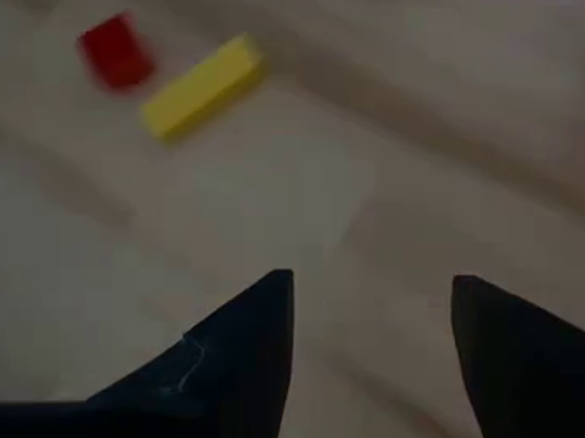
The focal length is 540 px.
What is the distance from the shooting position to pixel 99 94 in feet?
1.098

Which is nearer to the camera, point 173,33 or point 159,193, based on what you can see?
point 159,193

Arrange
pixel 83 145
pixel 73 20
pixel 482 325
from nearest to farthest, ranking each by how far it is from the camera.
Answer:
pixel 482 325, pixel 83 145, pixel 73 20

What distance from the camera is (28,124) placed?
338 millimetres

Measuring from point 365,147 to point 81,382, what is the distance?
0.198 meters

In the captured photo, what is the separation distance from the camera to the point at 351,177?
0.964 ft

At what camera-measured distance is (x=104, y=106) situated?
0.332 metres

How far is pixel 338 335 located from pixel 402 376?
38 millimetres

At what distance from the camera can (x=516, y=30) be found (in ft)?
0.970

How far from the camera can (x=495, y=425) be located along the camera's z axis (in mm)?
85

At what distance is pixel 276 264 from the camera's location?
0.290 metres

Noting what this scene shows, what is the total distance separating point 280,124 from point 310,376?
0.139m

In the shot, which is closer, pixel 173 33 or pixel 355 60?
pixel 355 60

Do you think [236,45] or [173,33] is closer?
[236,45]

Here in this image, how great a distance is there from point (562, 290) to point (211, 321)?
9.14 inches

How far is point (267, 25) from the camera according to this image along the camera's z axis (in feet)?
1.068

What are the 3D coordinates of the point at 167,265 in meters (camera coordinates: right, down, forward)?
(-0.068, 0.025, 0.301)

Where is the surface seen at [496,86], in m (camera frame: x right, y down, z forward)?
(0.114, -0.074, 0.291)

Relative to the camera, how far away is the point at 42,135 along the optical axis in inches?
13.18

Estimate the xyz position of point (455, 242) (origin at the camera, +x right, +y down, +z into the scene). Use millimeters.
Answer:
(85, 12, 275)

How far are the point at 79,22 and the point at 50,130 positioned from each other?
0.248ft

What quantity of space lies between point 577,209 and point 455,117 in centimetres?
8.0

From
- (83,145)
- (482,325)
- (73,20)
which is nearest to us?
(482,325)
